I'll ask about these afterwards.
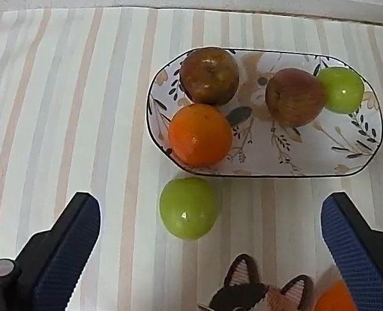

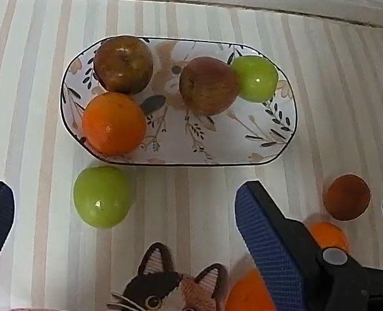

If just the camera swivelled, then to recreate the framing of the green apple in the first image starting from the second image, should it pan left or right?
left

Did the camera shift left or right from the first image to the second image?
right

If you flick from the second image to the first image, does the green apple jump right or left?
right

